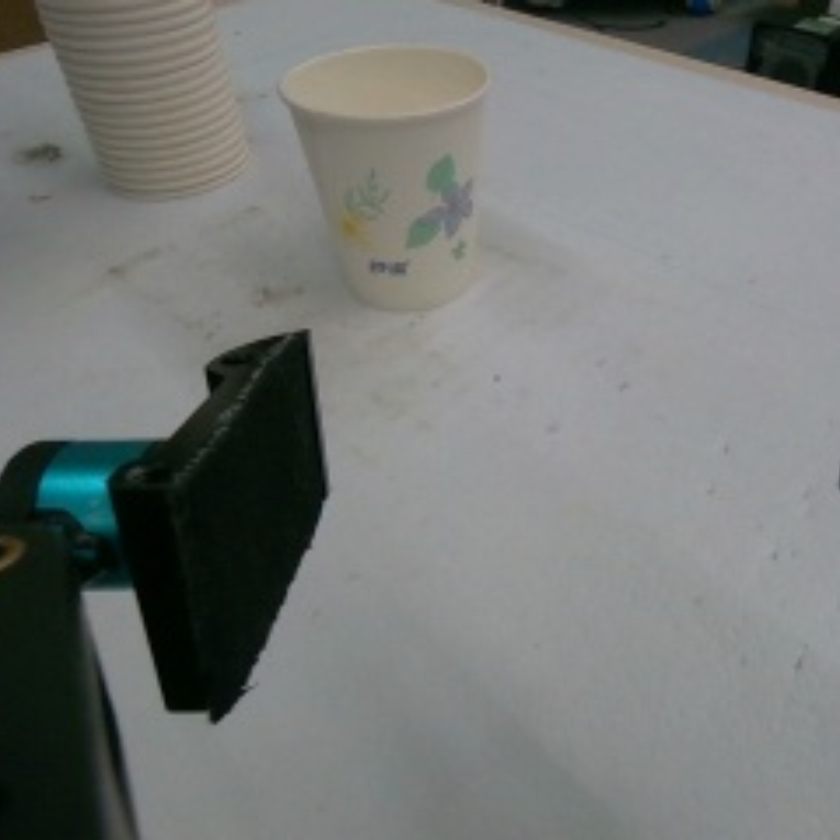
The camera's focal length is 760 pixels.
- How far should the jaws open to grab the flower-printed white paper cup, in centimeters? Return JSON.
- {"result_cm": 5.9}
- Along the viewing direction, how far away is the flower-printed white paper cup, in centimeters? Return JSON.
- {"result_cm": 25.3}
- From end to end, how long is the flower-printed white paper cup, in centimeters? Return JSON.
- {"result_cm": 10.0}
